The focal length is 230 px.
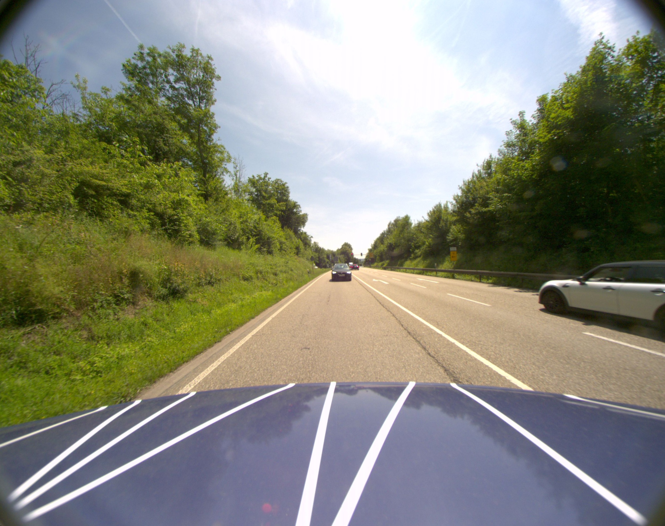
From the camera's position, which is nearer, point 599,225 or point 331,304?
point 331,304

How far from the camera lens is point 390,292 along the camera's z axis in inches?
491

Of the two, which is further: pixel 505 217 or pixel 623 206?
pixel 505 217

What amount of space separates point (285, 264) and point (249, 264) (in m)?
8.47

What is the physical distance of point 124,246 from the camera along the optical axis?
7.18 meters

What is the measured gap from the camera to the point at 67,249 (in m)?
5.37

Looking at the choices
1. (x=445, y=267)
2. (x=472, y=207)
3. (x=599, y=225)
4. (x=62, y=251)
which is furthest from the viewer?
(x=445, y=267)

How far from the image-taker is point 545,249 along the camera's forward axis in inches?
600

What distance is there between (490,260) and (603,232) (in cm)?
828

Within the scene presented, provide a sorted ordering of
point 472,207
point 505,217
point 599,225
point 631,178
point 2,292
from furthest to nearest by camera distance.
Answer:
point 472,207 → point 505,217 → point 599,225 → point 631,178 → point 2,292

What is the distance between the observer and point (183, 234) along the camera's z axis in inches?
394

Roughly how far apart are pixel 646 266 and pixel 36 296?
18.4m

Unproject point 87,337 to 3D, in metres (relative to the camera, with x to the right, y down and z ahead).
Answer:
(-4.51, 1.32, 4.28)

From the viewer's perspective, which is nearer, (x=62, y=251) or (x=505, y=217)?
(x=62, y=251)

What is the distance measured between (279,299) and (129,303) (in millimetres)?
5681

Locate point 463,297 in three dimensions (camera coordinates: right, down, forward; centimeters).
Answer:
(572, 141, 1030)

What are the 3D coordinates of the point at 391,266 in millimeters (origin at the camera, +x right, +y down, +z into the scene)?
(13793, 129, 55340)

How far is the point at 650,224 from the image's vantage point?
10.5 m

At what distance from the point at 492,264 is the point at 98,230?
23250mm

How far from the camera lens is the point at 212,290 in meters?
9.14

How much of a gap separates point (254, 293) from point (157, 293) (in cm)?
554

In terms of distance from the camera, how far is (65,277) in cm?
449

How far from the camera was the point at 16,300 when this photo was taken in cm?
376
